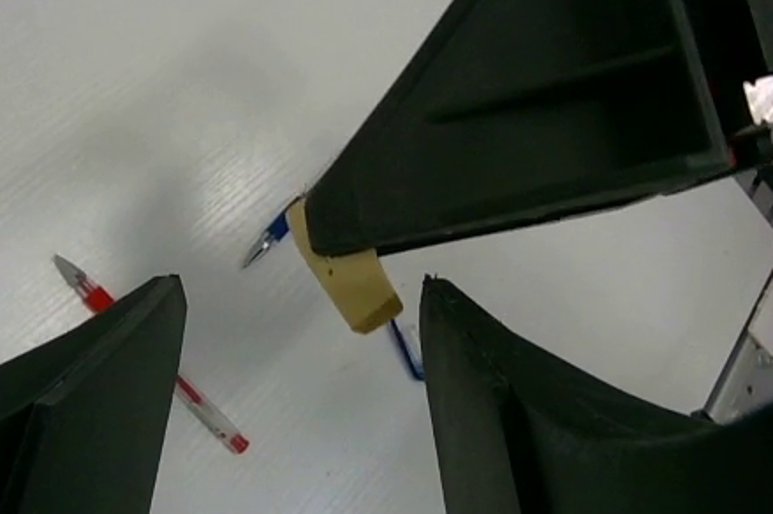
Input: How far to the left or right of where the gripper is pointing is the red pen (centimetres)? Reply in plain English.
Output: Estimate: 4.2 centimetres to the left.
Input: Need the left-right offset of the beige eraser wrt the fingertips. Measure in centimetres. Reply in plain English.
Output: Around 1.3 centimetres to the right.
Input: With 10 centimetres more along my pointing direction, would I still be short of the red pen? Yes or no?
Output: No.
